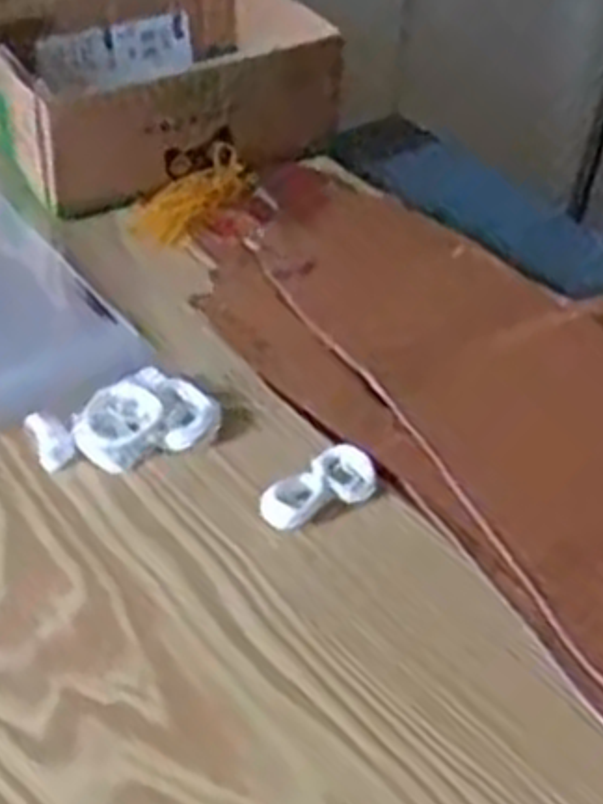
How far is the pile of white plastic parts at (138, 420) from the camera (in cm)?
54.9
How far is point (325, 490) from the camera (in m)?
0.521
